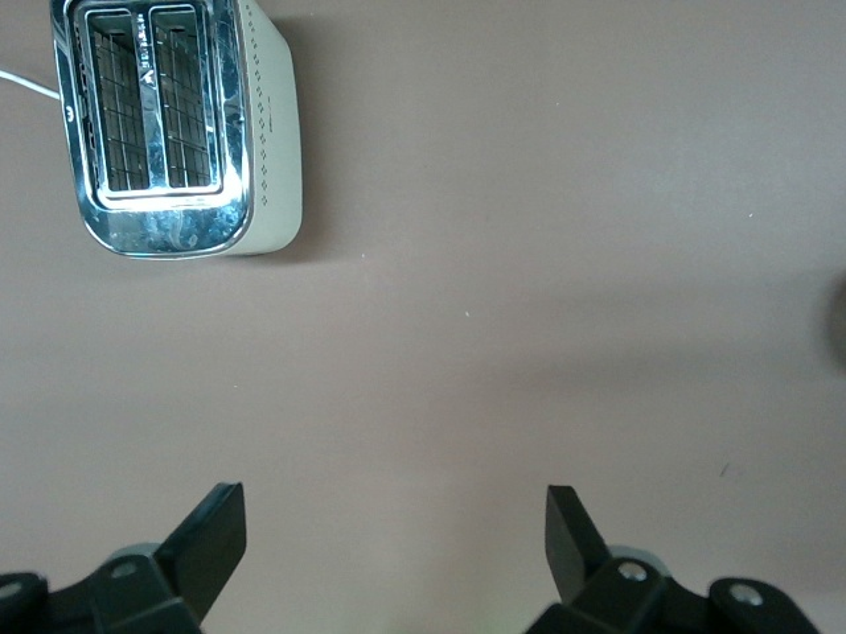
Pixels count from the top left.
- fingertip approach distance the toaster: 295 millimeters
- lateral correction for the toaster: left
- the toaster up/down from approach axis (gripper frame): 239 millimeters up
